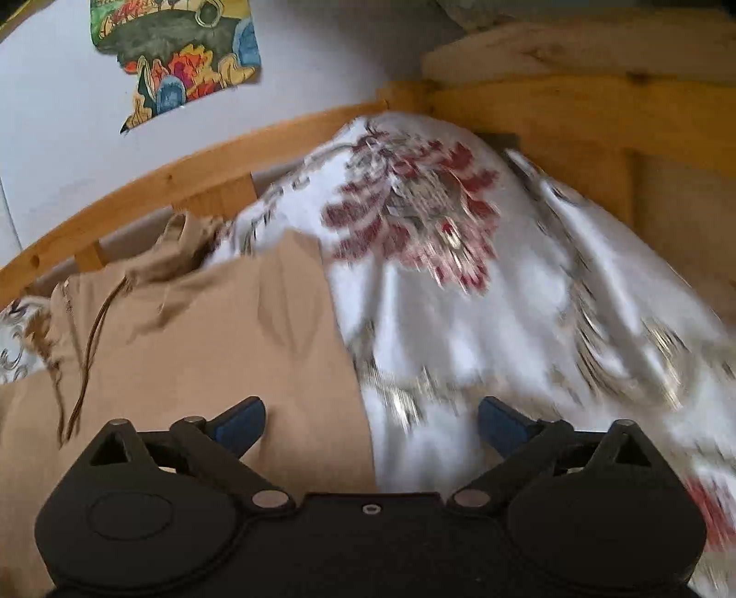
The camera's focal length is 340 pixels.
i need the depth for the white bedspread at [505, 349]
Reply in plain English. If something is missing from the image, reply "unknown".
Around 18.3 centimeters.
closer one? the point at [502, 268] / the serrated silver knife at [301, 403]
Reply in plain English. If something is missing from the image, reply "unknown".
unknown
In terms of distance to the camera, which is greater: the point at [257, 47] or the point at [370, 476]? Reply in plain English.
That would be the point at [257, 47].
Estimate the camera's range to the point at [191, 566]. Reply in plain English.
Its depth is about 3.5 centimeters.
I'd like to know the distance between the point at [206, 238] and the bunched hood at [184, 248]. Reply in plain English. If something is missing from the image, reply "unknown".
Straight line: 3.7 centimeters.
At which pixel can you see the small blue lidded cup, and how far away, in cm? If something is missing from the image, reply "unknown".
unknown
